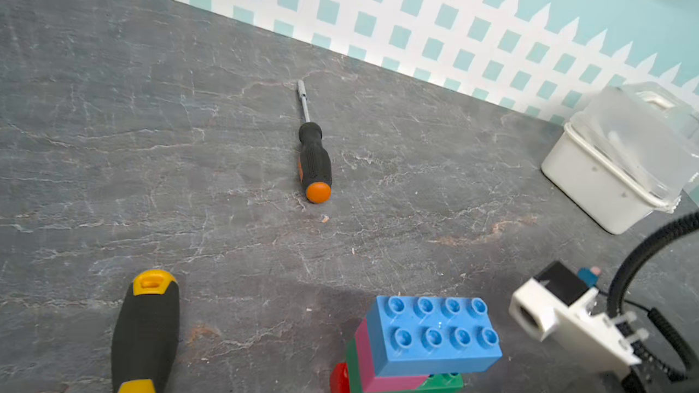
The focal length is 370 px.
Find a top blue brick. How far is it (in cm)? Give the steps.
Pixel: (430, 335)
Edge pixels: (370, 337), (494, 330)
Apparent size = √((494 - 370)² + (337 - 330)²) = 124 px
Real size ≈ 6.5 cm
Depth = focal length × real size / apparent size = 370 × 6.5 / 124 = 19.4 cm
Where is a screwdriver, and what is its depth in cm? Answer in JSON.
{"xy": [314, 159], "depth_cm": 33.9}
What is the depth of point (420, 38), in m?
0.599
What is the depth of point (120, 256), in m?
0.250
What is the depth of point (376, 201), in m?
0.377
